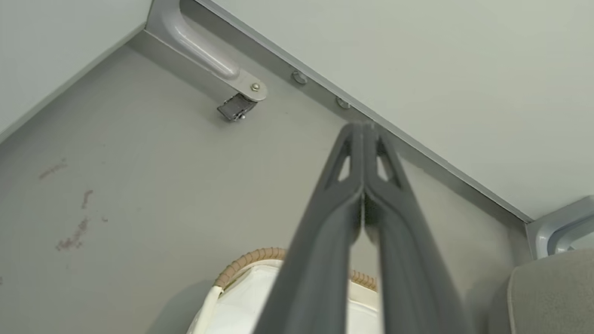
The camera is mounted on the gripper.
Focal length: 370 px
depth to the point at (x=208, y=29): 73.6 centimetres
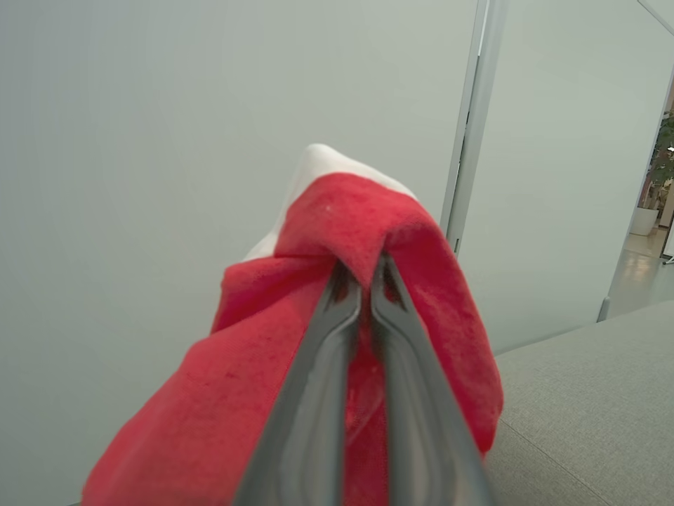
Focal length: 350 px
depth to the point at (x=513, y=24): 68.4 centimetres
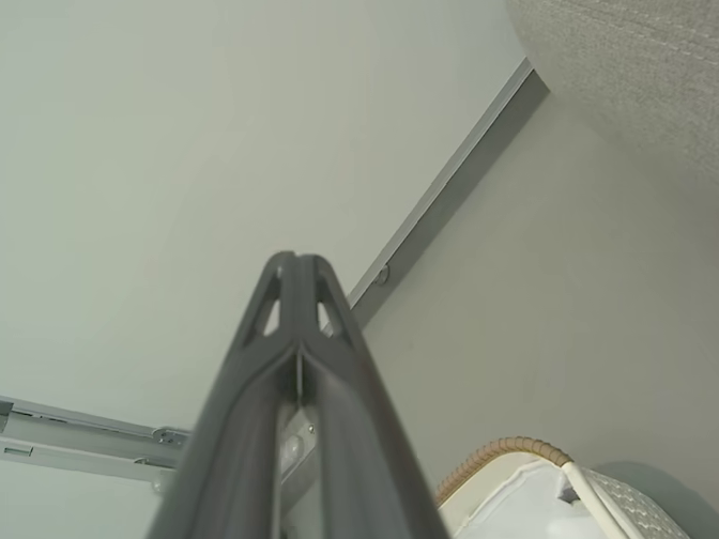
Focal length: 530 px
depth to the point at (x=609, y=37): 26.0 centimetres
